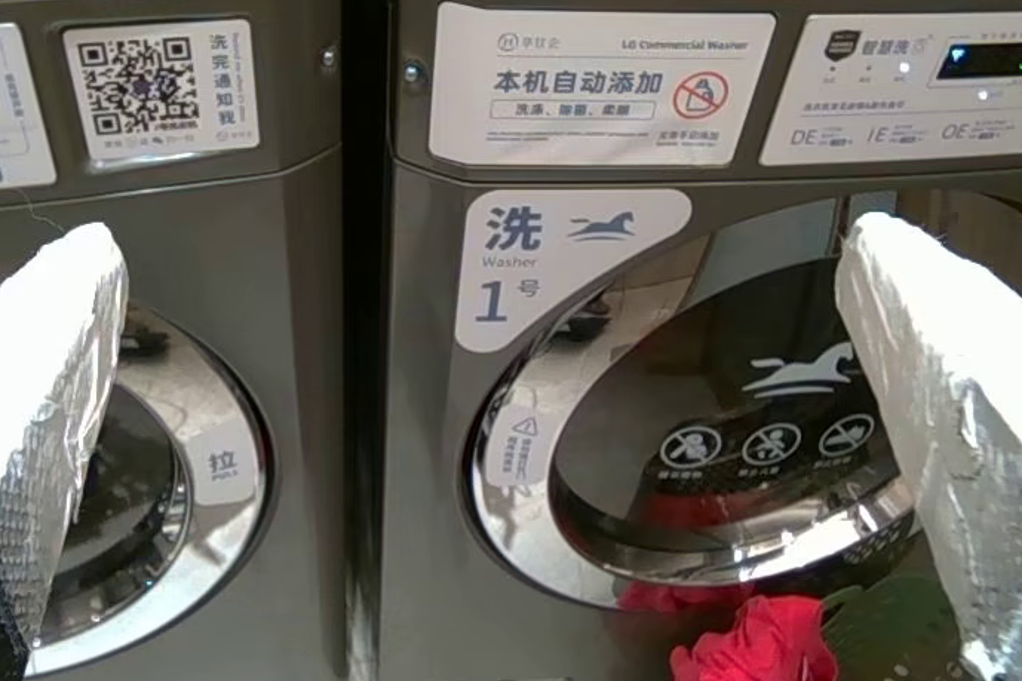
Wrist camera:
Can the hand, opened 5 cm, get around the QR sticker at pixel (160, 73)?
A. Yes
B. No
B
